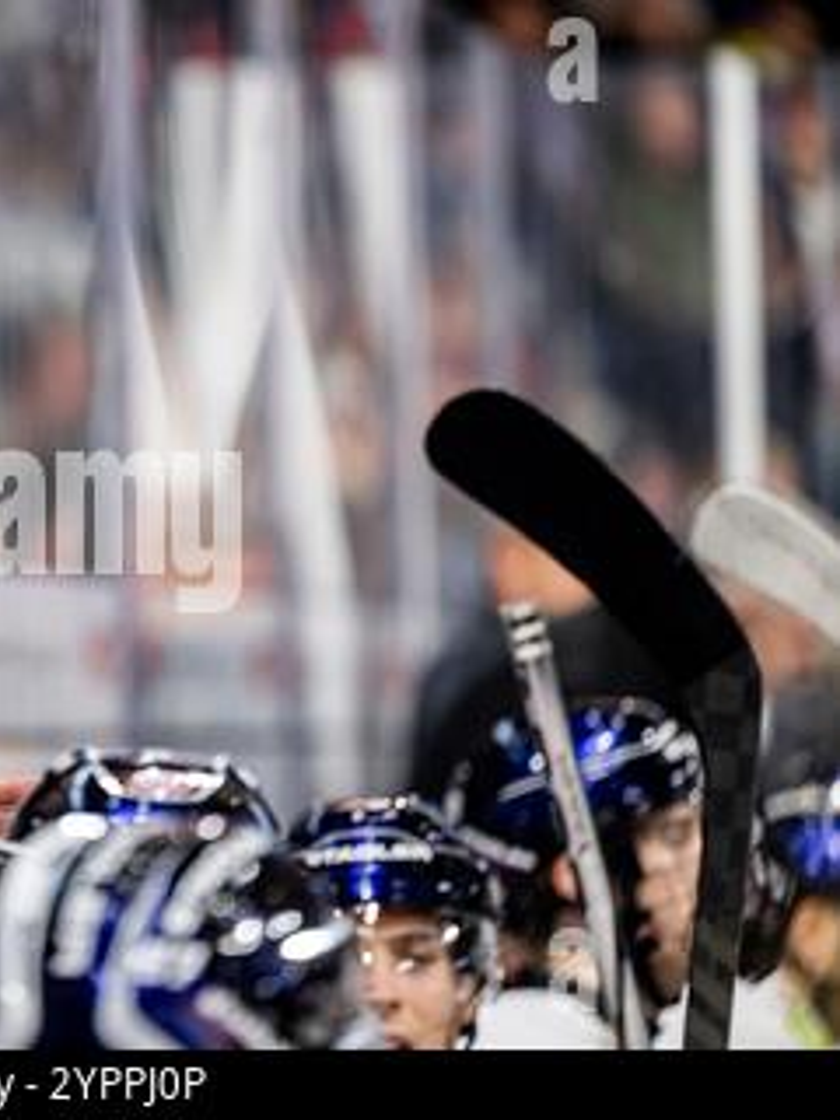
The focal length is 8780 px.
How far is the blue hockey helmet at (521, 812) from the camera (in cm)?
722.7
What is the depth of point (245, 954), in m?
5.734
